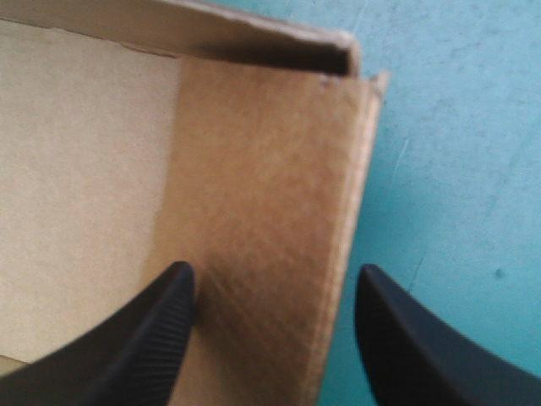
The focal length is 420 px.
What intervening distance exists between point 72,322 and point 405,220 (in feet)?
0.570

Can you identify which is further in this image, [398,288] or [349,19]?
[349,19]

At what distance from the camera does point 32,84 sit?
19.8 centimetres

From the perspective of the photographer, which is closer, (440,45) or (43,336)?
(440,45)

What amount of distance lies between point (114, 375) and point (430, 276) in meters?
0.149

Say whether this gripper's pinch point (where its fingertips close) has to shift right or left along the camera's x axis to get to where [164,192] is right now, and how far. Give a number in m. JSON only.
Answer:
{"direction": "left", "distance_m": 0.050}

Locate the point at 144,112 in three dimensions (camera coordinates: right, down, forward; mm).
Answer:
(-57, -33, 191)

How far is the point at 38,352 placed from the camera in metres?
0.224

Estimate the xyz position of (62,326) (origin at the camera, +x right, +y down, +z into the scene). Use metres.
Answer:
(-0.108, 0.075, 0.219)

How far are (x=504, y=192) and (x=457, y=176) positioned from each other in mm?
19

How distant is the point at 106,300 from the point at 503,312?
0.604 feet

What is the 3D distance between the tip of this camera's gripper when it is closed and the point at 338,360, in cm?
9.6

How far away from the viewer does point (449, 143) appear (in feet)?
0.559

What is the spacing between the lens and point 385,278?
10.9 centimetres

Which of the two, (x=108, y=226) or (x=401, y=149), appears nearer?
(x=401, y=149)

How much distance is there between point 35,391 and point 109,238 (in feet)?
0.496

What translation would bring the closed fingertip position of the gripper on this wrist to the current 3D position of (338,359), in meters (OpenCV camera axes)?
(0.031, 0.050, 0.075)

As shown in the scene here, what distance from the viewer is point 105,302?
21.2cm

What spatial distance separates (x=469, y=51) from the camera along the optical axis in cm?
16.3

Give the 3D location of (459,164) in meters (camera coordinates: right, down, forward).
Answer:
(0.077, -0.008, 0.171)

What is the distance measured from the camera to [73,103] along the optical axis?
0.197 m

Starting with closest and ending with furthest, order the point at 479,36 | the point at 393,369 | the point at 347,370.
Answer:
the point at 393,369, the point at 479,36, the point at 347,370

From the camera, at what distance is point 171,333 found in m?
0.100

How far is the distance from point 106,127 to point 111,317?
0.128m

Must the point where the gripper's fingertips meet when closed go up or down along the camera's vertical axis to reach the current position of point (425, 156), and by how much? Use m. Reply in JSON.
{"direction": "up", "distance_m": 0.043}

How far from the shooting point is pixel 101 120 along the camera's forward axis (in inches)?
7.72

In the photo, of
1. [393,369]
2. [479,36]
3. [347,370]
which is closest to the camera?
[393,369]
